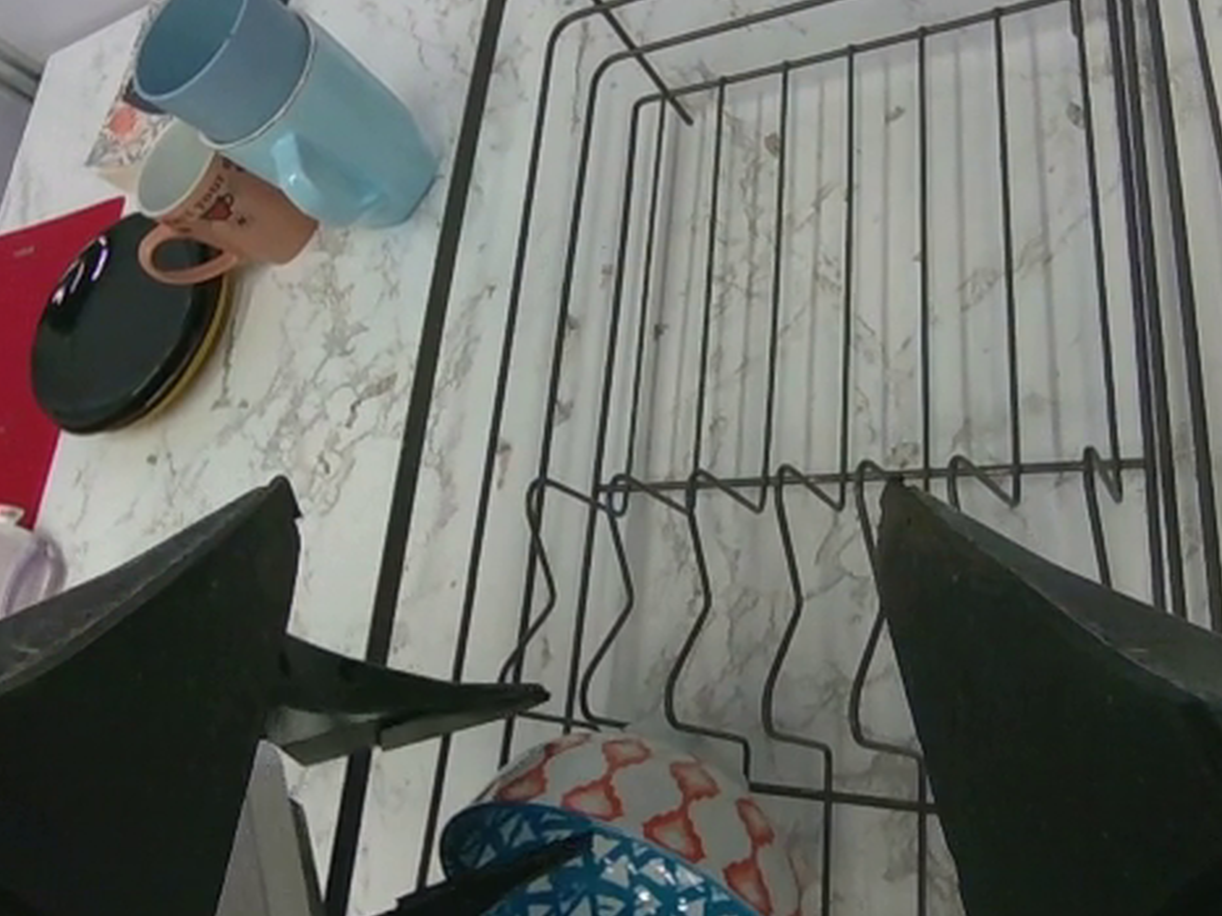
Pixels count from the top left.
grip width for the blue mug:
7.5 cm
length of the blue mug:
15.7 cm
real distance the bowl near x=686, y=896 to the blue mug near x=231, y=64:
38.8 cm
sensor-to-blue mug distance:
46.2 cm
